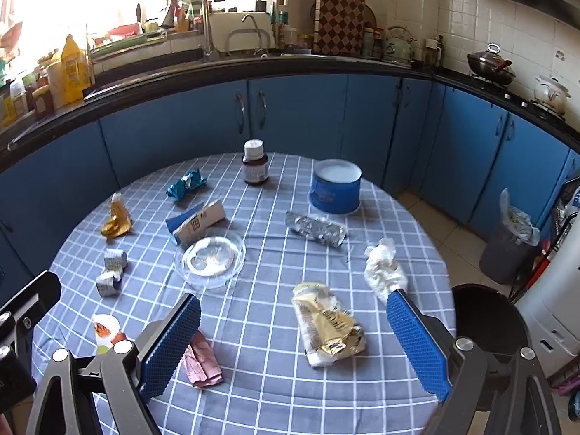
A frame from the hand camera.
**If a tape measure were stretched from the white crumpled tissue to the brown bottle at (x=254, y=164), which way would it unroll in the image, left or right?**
left

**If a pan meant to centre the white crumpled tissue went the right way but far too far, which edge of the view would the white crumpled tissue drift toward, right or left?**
left

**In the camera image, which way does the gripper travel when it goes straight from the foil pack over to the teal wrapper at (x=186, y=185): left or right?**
left

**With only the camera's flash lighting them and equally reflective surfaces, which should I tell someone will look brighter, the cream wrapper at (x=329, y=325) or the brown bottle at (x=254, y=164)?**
the cream wrapper

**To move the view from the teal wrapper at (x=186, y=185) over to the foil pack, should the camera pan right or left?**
right

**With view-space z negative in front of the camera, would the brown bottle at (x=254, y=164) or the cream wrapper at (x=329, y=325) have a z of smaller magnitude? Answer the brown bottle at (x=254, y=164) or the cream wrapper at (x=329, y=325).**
the cream wrapper

